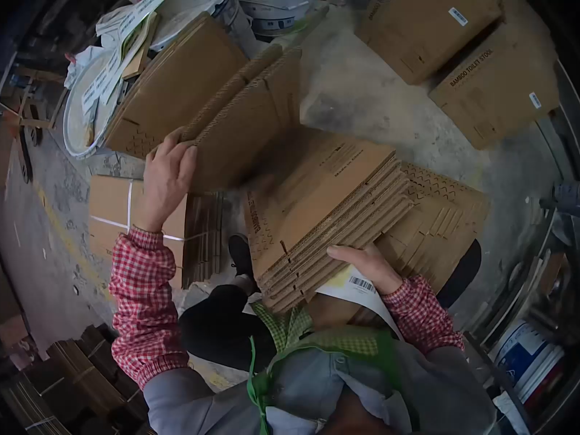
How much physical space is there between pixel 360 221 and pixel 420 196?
179 mm

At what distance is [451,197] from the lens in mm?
378

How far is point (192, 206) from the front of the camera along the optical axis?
0.61 meters

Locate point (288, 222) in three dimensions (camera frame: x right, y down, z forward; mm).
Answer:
(-3, 9, 406)

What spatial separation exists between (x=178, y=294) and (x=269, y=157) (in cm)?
71.4

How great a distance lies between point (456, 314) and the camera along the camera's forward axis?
0.80m

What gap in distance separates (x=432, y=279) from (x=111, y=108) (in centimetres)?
76.1

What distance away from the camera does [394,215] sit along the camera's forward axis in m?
0.34

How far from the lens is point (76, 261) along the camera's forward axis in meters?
0.94

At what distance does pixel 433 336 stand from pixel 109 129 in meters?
0.74

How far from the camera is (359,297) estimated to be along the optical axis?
1.051ft

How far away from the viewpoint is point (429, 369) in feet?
0.57

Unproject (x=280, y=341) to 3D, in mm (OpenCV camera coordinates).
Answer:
(-20, 285, 457)

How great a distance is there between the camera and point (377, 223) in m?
0.34

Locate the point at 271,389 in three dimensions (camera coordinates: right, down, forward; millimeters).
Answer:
(-20, 209, 211)

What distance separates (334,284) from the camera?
35.7 centimetres

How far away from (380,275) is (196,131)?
1.160ft

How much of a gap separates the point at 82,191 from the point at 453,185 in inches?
63.93
